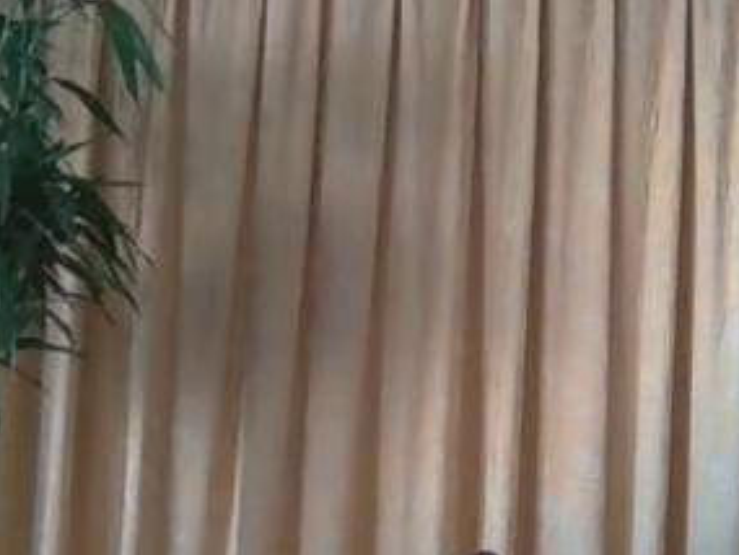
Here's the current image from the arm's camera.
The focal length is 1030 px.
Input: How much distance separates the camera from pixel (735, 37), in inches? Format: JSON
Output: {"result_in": 95.6}
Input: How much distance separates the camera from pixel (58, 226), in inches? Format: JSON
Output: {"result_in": 73.0}
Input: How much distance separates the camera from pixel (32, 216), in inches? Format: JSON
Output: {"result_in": 70.8}
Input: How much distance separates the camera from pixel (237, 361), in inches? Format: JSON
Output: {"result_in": 96.5}
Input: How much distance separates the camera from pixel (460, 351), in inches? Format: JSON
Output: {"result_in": 93.9}
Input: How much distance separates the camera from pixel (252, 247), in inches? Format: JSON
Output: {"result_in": 98.0}
